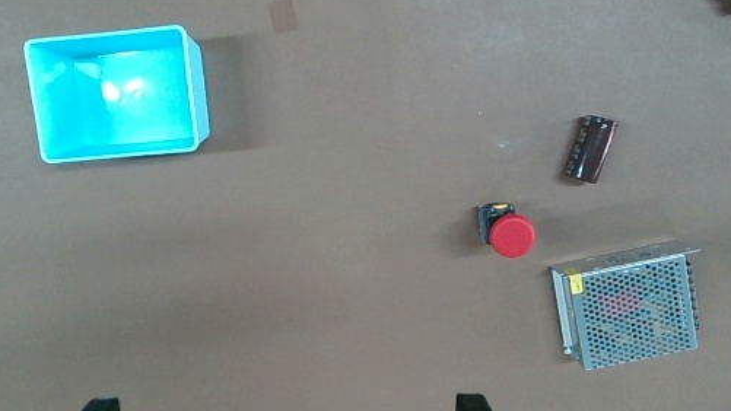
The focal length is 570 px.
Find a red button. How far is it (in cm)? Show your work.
Position in the image: (512, 236)
Opposite edges: (492, 246), (532, 226)
Size in pixels = √((532 − 492)² + (246 − 226)²) = 45 px
Real size ≈ 3.9 cm
Distance = focal length × real size ÷ size in pixels = 570 × 3.9 ÷ 45 = 49.4 cm
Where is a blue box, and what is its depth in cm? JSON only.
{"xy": [113, 94], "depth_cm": 56.3}
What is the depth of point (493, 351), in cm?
58.6
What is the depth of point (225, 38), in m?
0.550
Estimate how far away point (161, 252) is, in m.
0.586
